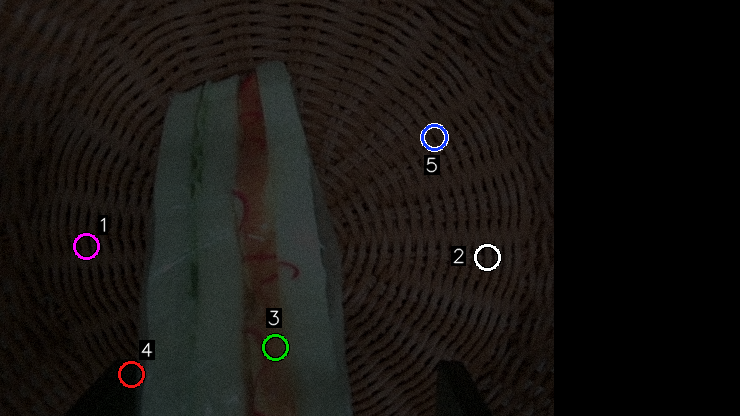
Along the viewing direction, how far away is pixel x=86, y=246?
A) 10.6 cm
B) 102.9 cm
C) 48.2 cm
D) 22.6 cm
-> D
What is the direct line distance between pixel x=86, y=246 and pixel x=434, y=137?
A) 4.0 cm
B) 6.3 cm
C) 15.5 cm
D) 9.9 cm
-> C
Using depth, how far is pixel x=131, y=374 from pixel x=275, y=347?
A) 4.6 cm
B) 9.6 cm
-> A
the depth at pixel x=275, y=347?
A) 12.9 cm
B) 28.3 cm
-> A
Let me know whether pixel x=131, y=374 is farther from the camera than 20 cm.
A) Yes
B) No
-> B
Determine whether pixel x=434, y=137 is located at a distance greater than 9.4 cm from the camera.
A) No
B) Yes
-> B
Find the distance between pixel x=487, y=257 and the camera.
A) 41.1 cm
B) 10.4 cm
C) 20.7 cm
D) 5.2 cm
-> C
